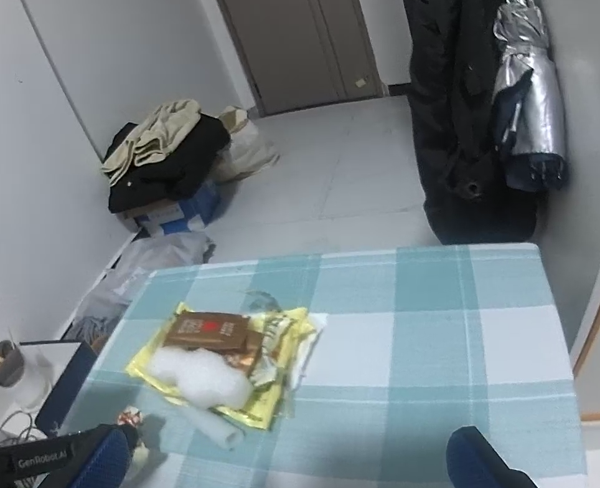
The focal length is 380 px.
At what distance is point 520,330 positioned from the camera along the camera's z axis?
256 millimetres

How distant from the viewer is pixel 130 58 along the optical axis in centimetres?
150.4

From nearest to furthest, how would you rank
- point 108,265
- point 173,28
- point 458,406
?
1. point 458,406
2. point 108,265
3. point 173,28

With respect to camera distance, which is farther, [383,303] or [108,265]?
[108,265]

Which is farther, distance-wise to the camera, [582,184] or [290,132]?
[290,132]

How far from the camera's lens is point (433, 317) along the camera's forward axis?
0.293 meters

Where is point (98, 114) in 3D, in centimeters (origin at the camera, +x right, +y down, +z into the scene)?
(-78.5, -55.2, 132.2)

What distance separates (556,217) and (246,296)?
1.239 ft

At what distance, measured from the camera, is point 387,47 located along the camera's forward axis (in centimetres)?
216.1

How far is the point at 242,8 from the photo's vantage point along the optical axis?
2.178 metres

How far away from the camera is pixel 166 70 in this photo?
1771mm

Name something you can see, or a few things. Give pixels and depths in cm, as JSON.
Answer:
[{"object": "blue box", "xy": [198, 209], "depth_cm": 146.6}, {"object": "silver umbrella", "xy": [529, 85], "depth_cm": 31.5}, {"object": "tablecloth", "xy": [404, 353], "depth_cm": 27.5}, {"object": "black coat", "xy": [454, 91], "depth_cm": 40.5}, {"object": "wrapper", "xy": [131, 418], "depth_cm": 25.3}]

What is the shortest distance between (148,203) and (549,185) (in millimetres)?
1228

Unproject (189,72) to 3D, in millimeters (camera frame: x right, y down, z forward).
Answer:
(-607, -1002, 1980)

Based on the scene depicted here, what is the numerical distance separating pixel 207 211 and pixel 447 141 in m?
1.200

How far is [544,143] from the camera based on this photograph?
0.319 m

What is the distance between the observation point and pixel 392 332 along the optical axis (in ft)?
0.965

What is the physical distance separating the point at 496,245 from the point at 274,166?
153.4 centimetres
